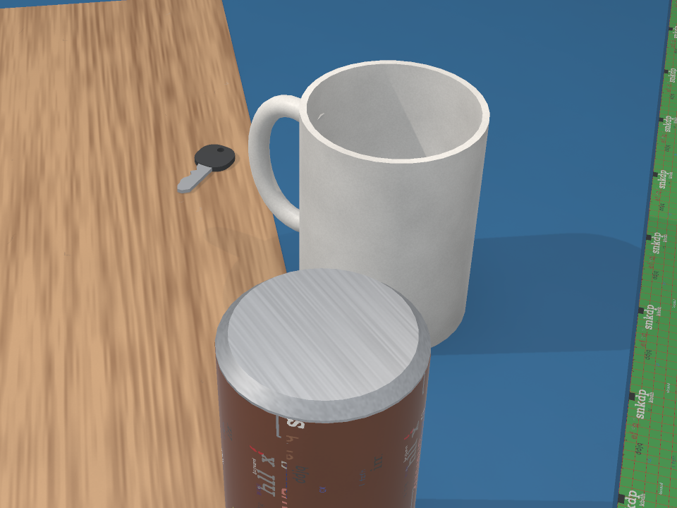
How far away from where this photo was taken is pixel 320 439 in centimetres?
32.5

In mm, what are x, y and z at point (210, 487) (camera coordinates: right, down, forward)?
(-51, 93, 448)

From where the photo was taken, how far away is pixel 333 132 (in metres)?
0.510

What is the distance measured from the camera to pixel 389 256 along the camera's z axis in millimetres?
470

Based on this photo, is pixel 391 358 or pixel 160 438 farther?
pixel 160 438

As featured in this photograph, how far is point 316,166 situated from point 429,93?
7.5cm

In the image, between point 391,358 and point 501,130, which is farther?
point 501,130

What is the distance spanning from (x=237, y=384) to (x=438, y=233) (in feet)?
0.537

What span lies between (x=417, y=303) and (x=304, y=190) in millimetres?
69

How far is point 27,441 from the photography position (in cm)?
46.4

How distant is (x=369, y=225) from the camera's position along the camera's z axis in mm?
461

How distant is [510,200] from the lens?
0.599m

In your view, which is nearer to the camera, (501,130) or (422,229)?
(422,229)

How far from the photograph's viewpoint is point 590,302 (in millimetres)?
539

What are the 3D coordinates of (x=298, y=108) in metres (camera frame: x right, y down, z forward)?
(-0.018, -0.064, 0.496)

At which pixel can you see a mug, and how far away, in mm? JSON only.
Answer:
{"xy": [383, 198], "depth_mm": 451}

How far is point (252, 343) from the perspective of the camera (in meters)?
0.337

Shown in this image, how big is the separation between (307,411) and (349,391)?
1.3 centimetres
